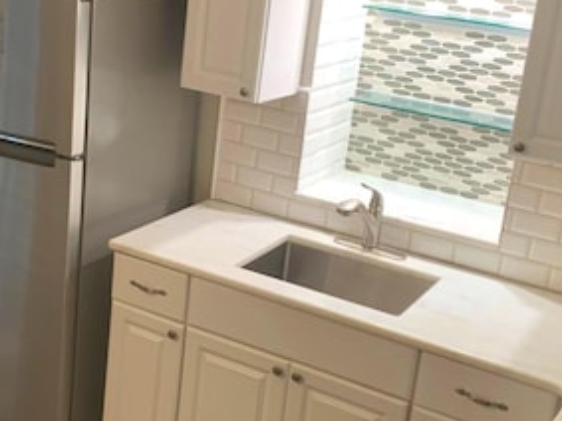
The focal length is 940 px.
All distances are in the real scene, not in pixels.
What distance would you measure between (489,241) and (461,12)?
2.36 feet

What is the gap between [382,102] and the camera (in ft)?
10.5

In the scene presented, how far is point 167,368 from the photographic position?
2.91 metres

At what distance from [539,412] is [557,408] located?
49 millimetres

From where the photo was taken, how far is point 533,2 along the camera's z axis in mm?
2860

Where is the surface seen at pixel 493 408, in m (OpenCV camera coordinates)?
(0.53, 0.50, 2.40)

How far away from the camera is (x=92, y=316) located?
3.01 meters

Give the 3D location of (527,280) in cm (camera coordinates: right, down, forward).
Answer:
(75, 22, 290)

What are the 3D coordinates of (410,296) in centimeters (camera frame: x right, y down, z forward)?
(40, 27, 295)

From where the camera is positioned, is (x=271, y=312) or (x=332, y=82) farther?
(x=332, y=82)

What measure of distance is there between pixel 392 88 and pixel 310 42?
0.36 m

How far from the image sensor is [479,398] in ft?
7.91

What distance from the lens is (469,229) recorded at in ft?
9.85

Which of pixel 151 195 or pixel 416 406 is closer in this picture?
pixel 416 406

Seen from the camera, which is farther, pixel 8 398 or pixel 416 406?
pixel 8 398

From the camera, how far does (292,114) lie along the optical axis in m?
3.15

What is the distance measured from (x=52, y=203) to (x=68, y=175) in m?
0.11

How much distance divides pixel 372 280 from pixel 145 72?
98cm

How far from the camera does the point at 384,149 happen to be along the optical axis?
3.32 metres

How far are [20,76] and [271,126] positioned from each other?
875 mm

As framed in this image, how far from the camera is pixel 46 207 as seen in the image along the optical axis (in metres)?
2.83
